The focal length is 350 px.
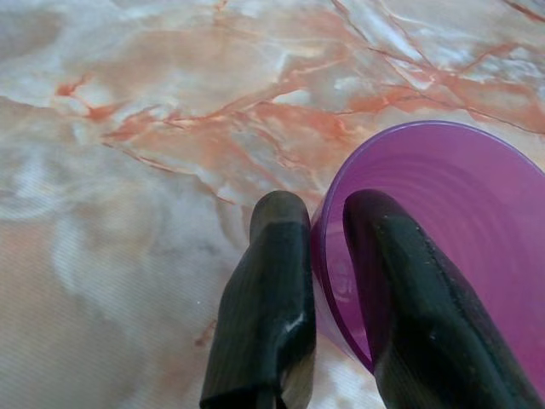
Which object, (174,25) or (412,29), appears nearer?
(174,25)

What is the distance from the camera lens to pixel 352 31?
0.297 metres

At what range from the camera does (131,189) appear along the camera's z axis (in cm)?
16.7

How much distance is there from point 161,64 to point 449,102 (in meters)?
0.228

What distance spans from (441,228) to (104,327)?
0.147 m

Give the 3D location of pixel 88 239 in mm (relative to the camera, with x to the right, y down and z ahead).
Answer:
(-82, 15, 150)

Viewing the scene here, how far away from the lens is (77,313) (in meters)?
0.135

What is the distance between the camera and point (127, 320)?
138 mm

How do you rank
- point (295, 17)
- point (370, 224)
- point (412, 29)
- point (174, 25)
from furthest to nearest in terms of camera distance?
point (412, 29)
point (295, 17)
point (174, 25)
point (370, 224)

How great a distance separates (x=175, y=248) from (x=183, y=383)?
5.6cm

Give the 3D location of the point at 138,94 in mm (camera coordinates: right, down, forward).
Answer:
(-79, -65, 198)

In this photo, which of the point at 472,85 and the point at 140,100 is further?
the point at 472,85

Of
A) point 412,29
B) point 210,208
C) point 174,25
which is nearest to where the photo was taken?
point 210,208

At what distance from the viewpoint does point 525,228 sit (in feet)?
0.424

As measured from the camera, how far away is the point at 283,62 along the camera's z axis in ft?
0.819

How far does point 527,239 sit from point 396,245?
0.094 metres

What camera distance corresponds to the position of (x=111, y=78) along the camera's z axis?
197mm

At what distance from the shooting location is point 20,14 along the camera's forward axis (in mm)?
200

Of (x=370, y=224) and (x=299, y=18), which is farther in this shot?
(x=299, y=18)

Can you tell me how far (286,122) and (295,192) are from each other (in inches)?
2.10

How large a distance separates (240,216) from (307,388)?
0.369ft

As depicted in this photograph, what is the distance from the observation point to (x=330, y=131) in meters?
0.228

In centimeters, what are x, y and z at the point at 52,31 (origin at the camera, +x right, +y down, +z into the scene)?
(-13.2, -10.4, 20.2)
